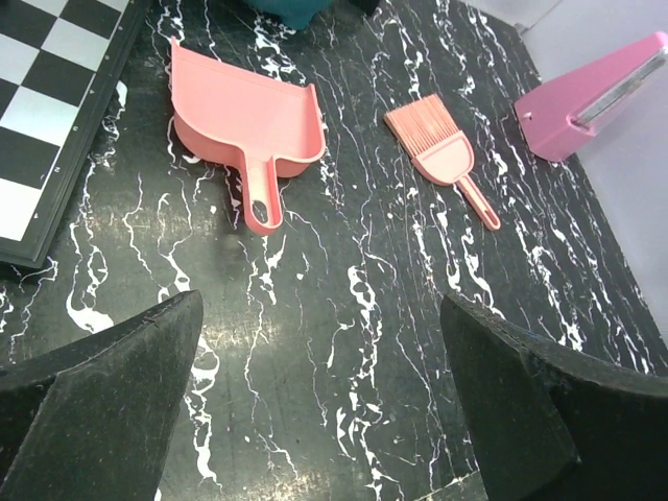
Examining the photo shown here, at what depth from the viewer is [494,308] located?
0.464 metres

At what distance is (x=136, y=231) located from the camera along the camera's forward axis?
29.5 centimetres

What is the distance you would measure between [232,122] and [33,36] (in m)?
0.153

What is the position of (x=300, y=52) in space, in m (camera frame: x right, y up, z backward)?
(-0.030, 0.227, -0.459)

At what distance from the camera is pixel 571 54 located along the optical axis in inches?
30.83

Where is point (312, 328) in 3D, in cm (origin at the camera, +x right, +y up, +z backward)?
(-1.1, -6.1, -33.8)

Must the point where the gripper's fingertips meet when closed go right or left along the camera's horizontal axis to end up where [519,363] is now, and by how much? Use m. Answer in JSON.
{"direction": "right", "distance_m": 0.045}

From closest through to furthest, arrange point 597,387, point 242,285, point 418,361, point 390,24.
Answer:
point 597,387, point 242,285, point 418,361, point 390,24

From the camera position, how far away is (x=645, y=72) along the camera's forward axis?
0.553 meters

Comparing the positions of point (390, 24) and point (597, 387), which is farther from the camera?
point (390, 24)

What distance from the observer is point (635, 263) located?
68.5 centimetres

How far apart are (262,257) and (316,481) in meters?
0.175

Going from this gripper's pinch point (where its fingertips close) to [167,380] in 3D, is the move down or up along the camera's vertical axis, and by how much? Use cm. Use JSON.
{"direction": "down", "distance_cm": 1.9}

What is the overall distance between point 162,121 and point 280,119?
112 millimetres

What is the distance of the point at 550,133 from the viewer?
0.627m

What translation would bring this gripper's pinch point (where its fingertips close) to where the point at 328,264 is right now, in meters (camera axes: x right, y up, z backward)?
(0.004, 0.008, -0.221)

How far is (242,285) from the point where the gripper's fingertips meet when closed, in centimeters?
18.3

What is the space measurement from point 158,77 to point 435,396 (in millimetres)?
378

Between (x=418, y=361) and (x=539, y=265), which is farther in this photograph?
(x=539, y=265)

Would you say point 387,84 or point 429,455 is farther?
point 387,84

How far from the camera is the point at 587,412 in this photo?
0.067 meters

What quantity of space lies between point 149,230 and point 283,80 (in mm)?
226

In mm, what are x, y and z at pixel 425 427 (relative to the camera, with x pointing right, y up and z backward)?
(87, -153, -357)

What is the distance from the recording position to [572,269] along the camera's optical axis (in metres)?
0.583

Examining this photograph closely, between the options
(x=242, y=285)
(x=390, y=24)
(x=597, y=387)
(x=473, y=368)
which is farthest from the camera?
(x=390, y=24)

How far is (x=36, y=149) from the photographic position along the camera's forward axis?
0.260 meters

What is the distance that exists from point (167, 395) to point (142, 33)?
0.360m
